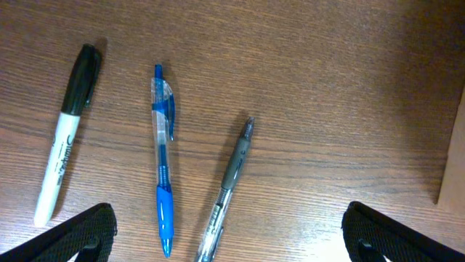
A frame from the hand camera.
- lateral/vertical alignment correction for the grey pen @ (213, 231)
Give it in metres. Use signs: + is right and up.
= (-0.014, -0.075)
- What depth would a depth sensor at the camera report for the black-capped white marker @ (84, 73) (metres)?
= 0.161
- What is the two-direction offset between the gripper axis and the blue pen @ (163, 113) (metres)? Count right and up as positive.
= (-0.049, 0.010)
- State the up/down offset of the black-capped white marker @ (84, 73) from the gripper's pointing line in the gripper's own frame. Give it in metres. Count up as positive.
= 0.037
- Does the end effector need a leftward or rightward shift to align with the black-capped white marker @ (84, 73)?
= left
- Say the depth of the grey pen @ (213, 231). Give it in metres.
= 0.179
